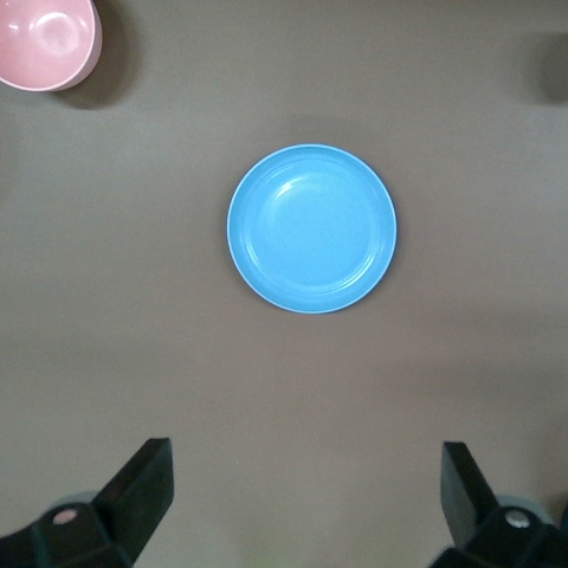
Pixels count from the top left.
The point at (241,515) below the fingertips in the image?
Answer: Yes.
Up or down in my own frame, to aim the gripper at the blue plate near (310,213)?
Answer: Go up.
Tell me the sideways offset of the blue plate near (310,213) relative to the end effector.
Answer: Best guess: 2.2 centimeters left.
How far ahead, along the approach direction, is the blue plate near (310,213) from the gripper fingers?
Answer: Around 40.2 centimeters forward.
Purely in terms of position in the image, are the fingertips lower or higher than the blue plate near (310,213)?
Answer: The fingertips are lower in the image.
